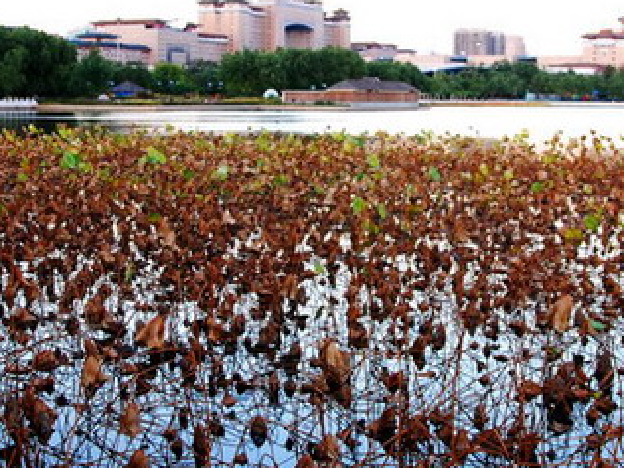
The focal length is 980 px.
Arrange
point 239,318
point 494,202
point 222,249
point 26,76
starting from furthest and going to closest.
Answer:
point 26,76
point 494,202
point 222,249
point 239,318

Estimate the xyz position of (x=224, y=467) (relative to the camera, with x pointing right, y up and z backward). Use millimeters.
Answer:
(-313, -835, -3546)

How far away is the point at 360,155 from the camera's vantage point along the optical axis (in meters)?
11.9

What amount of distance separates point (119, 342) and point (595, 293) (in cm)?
262

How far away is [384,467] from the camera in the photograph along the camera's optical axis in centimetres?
313

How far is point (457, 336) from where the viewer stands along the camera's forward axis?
5160 millimetres

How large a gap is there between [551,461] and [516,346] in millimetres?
1477

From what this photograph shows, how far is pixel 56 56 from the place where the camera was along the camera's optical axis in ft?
228

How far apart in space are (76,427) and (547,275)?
3.25 metres

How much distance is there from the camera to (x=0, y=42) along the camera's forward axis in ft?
225

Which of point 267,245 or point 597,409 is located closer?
point 597,409

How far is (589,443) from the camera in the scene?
333 centimetres

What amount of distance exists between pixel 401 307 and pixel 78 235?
2.79m

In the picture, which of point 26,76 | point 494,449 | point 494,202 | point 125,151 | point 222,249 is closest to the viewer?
point 494,449

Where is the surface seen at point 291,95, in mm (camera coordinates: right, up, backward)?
(-1584, 10824, -76675)

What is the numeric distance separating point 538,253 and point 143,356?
2.91 meters

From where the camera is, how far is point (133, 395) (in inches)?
146

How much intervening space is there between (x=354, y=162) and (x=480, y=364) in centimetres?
678

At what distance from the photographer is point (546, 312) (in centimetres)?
494

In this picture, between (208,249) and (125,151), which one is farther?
(125,151)

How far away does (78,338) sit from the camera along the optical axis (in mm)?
4828

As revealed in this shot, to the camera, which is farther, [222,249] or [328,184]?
[328,184]

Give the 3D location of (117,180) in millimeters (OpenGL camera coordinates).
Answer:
(-1777, 490, -9065)
